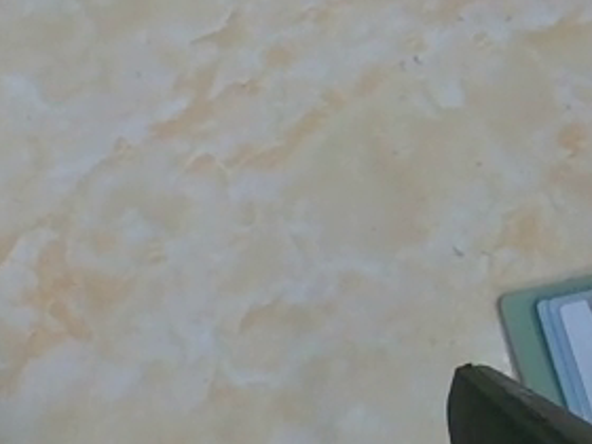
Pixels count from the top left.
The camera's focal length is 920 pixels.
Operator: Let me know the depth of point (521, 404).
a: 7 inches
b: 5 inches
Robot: b
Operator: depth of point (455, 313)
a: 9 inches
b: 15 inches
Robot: b
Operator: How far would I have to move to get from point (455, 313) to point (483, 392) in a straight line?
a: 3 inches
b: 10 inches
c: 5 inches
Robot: b
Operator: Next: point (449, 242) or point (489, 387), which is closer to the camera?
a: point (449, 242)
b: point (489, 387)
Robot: b
